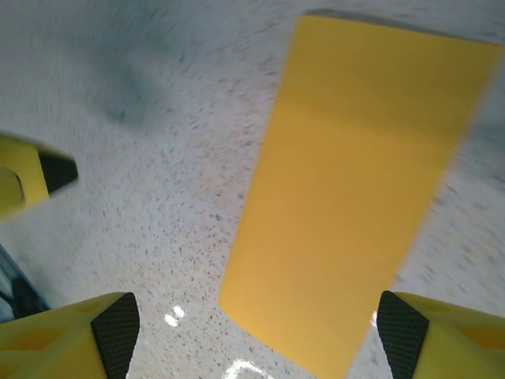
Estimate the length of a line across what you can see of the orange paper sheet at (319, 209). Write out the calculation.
True span ≈ 19.9 cm
Edges: (260, 339), (403, 30)
Apparent span = √((403 − 260)² + (339 − 30)²) = 340 px
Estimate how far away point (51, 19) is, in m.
0.330
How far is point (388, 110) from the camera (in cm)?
14.8
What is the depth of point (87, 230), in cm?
33.7
